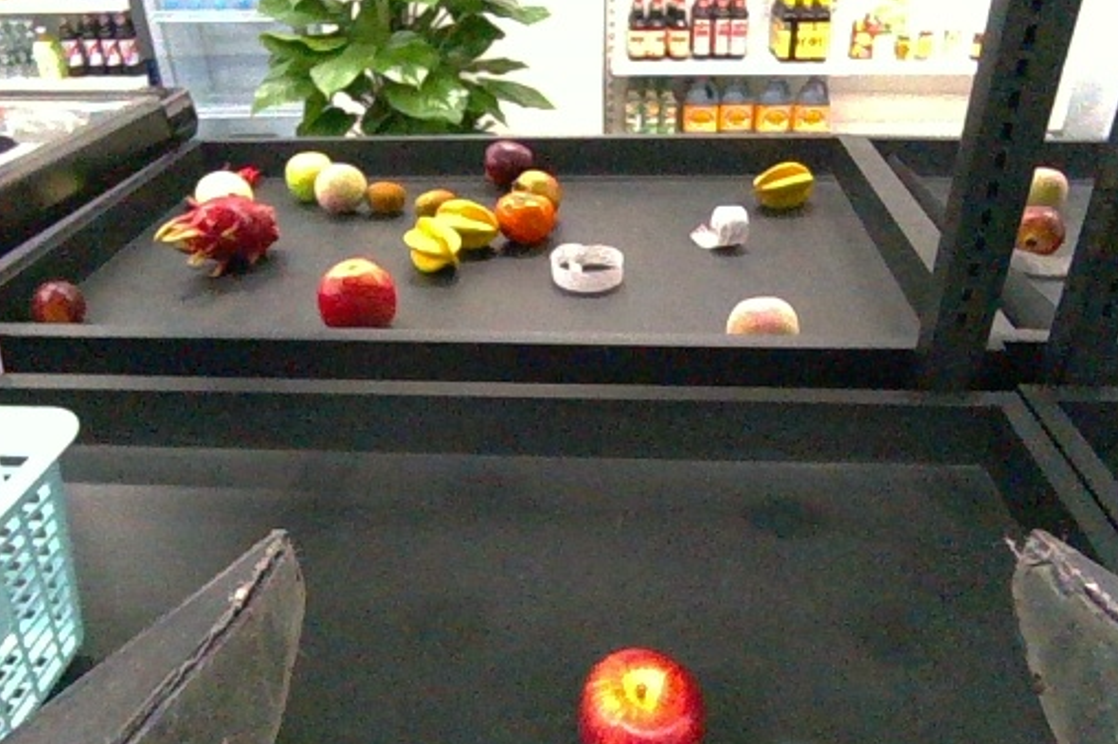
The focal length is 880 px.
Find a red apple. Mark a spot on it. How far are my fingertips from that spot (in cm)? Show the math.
Where the fingertips would meet: pixel (637, 553), depth: about 10.0 cm
Red apple: pixel (638, 716), depth: about 53.0 cm
Ahead = object depth - fingertip depth = 53.0 - 10.0 = 43.0 cm
Right of the fingertips: about 3.4 cm
Down from the fingertips: about 19.6 cm
Total distance = sqrt(ahead^2 + right^2 + down^2) = sqrt(43.0^2 + 3.4^2 + 19.6^2) = 47.4 cm
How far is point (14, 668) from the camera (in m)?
0.557
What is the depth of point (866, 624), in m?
0.661
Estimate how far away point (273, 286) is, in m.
1.196
